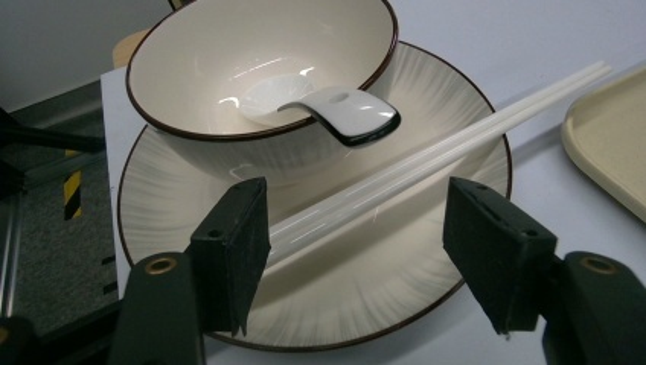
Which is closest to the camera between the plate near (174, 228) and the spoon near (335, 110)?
spoon
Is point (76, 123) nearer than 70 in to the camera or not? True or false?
True
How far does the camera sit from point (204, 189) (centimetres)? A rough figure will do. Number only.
18
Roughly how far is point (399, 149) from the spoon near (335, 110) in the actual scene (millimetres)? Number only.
96
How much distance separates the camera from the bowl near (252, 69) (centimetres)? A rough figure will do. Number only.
18
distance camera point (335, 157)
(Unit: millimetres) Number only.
133
